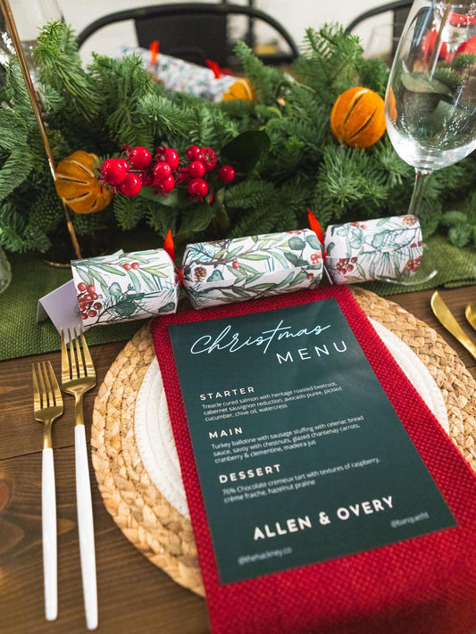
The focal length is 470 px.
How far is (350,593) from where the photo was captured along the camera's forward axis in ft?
1.10

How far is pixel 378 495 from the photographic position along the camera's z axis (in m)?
0.39

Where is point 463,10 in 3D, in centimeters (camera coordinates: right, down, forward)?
(21, -29, 44)

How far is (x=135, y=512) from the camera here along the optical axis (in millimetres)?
385

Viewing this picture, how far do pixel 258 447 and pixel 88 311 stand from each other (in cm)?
23

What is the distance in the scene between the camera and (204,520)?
1.22 ft

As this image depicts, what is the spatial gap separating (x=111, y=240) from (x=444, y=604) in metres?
0.57

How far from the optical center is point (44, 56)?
545 mm

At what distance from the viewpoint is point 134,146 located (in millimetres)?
611

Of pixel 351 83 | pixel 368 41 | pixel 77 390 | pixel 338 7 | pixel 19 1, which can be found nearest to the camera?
pixel 77 390

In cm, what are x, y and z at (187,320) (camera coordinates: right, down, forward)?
(-6, 0, 54)

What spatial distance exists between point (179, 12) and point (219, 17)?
4.3 inches

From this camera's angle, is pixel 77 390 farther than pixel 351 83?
No

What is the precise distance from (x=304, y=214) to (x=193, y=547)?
501 millimetres

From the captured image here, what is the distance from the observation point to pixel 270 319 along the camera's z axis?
54cm

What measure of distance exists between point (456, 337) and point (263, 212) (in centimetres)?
30

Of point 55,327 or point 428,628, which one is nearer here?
point 428,628

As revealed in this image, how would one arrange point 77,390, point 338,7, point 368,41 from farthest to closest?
1. point 338,7
2. point 368,41
3. point 77,390

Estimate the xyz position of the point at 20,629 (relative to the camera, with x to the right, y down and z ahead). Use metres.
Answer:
(-0.16, 0.23, 0.34)

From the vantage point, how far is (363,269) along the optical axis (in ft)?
1.86

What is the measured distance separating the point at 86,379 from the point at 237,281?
19cm

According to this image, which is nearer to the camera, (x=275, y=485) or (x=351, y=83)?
(x=275, y=485)

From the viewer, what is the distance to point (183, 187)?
1.97ft
